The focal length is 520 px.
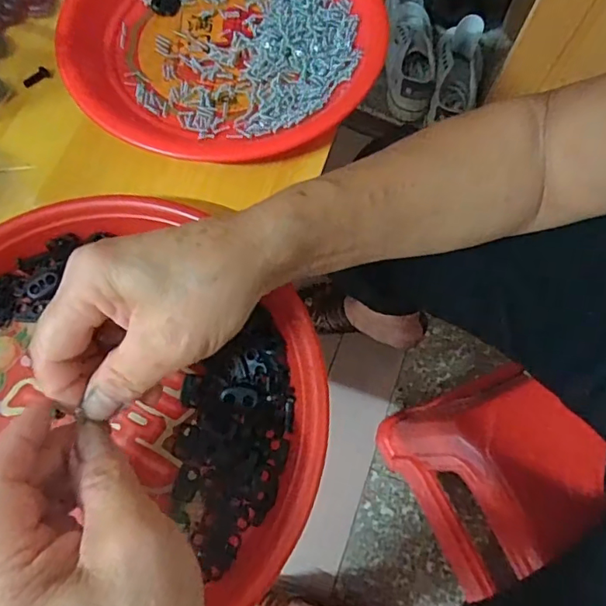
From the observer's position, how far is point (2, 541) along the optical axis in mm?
179

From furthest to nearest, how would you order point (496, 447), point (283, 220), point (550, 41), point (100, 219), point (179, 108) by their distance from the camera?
point (550, 41) > point (496, 447) > point (179, 108) > point (100, 219) > point (283, 220)

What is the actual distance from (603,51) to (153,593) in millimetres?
709

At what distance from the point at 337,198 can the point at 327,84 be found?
0.513 ft

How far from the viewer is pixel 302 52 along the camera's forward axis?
1.195 ft

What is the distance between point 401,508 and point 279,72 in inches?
24.68

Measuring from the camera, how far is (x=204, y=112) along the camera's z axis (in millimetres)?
352

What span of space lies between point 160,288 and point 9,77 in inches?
10.64

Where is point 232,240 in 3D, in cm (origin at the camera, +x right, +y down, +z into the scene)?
(-2.9, -2.7, 21.3)

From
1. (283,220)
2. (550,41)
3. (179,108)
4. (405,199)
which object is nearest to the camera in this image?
(283,220)

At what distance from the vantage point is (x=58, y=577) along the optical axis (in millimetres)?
181

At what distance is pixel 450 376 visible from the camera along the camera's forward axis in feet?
2.72

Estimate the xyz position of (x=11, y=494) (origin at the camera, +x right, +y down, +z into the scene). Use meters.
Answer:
(-0.103, 0.067, 0.190)

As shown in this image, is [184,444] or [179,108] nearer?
[184,444]

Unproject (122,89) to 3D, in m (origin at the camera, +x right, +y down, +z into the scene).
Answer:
(-0.127, -0.151, 0.352)

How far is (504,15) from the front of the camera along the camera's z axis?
93.7cm

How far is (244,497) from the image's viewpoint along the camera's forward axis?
10.94 inches

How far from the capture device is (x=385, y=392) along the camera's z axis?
0.82m

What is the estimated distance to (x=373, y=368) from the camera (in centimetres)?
84.4

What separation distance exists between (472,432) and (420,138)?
1.105 feet

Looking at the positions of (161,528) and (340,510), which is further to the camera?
(340,510)

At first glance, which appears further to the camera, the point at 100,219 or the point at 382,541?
the point at 382,541

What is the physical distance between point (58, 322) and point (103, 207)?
0.12 m
